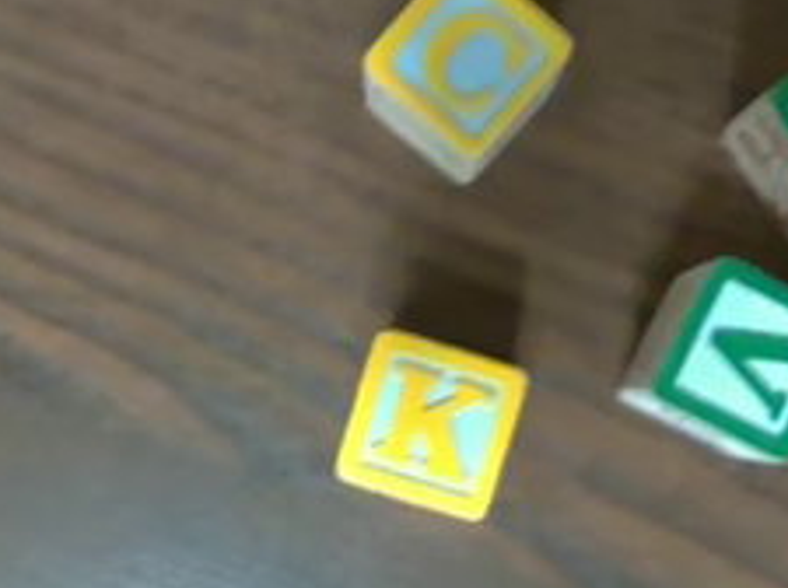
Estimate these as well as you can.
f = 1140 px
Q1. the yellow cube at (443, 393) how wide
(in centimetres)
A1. The yellow cube at (443, 393) has a width of 3 centimetres.

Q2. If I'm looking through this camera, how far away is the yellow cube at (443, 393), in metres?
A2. The distance between the lens and the yellow cube at (443, 393) is 0.22 metres.

